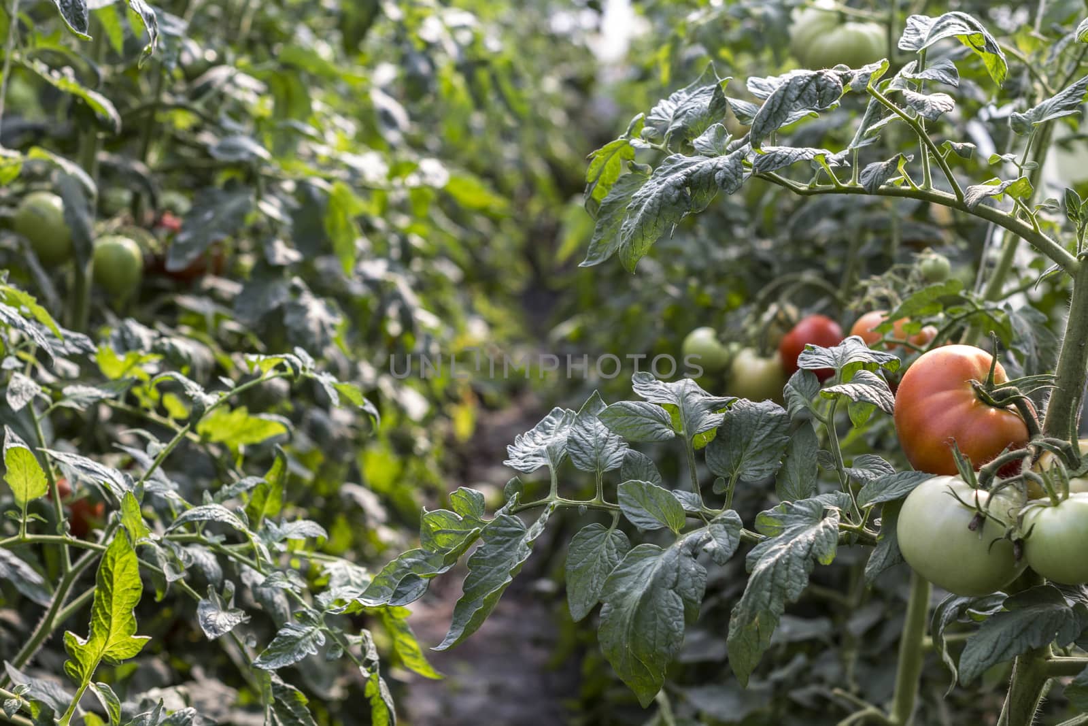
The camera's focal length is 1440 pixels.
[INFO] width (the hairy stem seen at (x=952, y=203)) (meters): 0.007
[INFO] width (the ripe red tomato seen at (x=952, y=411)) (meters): 0.077
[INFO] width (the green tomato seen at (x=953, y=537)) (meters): 0.075
